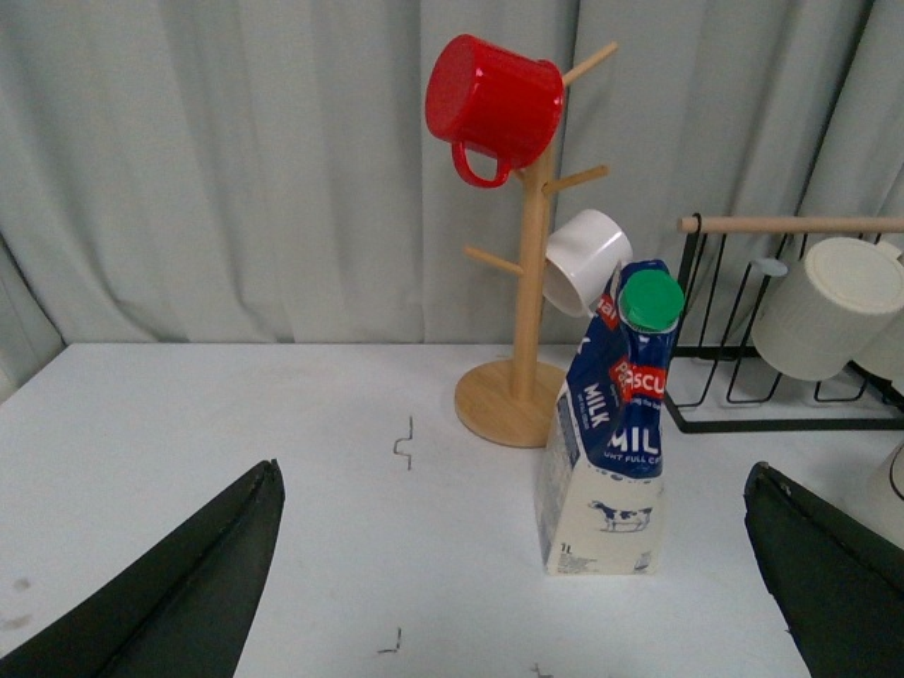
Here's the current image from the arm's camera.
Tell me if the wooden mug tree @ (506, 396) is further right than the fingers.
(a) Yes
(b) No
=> (a) Yes
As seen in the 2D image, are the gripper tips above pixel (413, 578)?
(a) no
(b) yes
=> (b) yes
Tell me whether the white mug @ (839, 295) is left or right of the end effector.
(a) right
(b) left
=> (a) right
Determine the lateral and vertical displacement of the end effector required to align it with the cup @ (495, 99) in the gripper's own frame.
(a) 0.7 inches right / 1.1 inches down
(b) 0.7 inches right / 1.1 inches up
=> (b) 0.7 inches right / 1.1 inches up
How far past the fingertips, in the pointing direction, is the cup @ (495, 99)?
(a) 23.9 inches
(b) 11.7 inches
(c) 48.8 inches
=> (b) 11.7 inches
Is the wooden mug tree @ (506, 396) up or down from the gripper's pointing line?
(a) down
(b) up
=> (a) down
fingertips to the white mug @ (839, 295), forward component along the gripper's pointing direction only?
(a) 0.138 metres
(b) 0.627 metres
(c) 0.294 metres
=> (c) 0.294 metres
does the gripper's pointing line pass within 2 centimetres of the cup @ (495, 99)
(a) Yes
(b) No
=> (b) No
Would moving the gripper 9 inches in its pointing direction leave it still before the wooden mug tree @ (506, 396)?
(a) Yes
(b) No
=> (a) Yes
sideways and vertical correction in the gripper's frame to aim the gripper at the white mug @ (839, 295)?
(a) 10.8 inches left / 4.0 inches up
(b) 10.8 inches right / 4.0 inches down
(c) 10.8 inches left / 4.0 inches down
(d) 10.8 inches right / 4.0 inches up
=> (b) 10.8 inches right / 4.0 inches down
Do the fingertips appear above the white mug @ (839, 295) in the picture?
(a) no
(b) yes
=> (a) no
